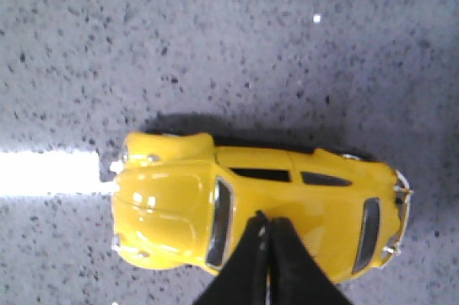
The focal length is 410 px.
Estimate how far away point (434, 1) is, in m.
0.165
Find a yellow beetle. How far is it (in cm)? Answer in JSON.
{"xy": [188, 193], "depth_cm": 12.7}
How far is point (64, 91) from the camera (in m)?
0.150
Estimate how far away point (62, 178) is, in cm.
15.5
